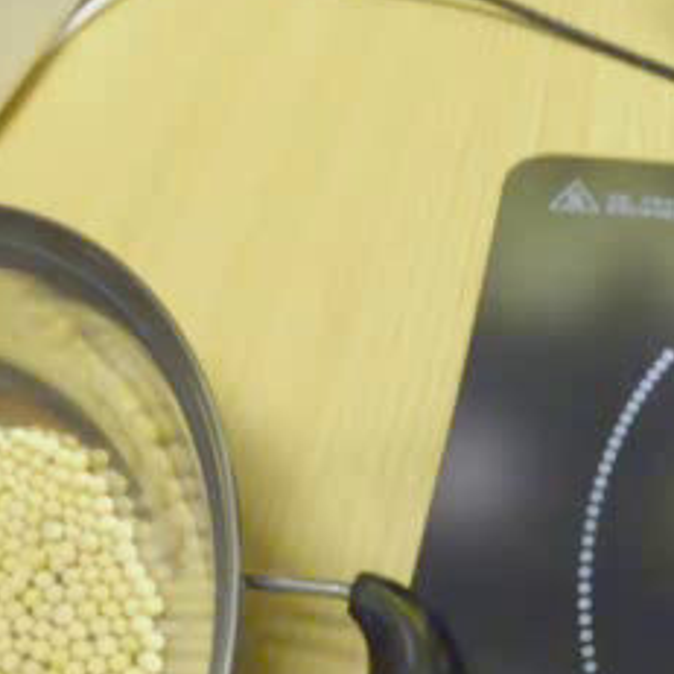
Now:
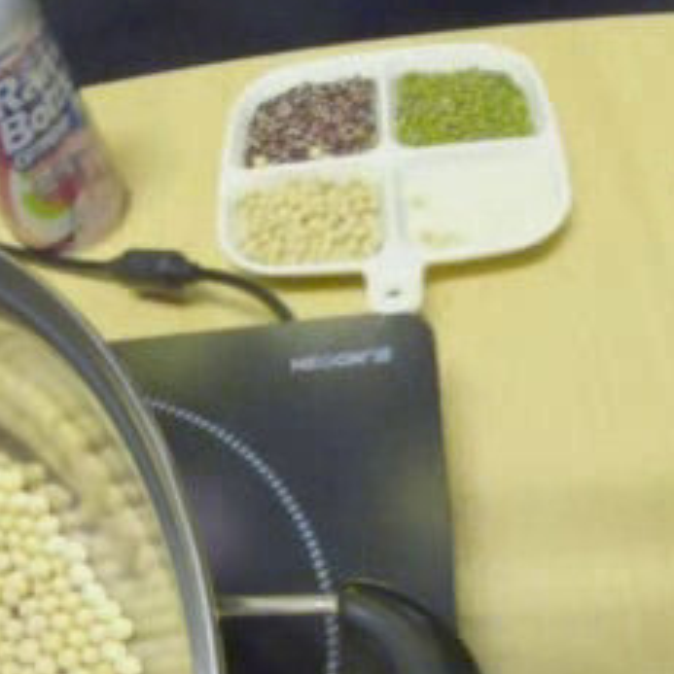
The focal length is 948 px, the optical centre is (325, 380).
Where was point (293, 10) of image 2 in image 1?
out of view
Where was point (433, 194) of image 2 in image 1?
out of view
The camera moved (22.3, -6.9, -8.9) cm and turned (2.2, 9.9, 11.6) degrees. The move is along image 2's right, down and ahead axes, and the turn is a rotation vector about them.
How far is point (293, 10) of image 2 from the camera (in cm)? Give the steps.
Match in image 1: out of view, so can't triangulate
Depth by eye ≈ 60.3 cm
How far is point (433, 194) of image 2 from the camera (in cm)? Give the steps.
Match in image 1: out of view, so can't triangulate
Depth by eye ≈ 39.7 cm
